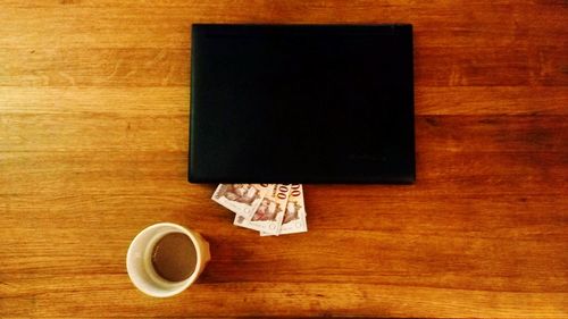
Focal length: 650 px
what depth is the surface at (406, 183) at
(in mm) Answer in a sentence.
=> From the viewpoint of this photo, the surface at (406, 183) is 930 mm away.
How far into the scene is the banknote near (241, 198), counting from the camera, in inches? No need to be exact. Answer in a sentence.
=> The banknote near (241, 198) lies at roughly 37 in from the camera.
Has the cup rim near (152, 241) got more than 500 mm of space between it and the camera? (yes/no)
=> yes
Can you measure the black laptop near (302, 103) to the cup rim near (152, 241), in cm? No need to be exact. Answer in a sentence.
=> Measured in 3D, the distance from the black laptop near (302, 103) to the cup rim near (152, 241) is 29 cm.
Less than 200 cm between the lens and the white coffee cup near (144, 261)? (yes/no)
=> yes
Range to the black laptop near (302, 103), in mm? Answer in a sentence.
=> The camera sees the black laptop near (302, 103) at a depth of 930 mm.
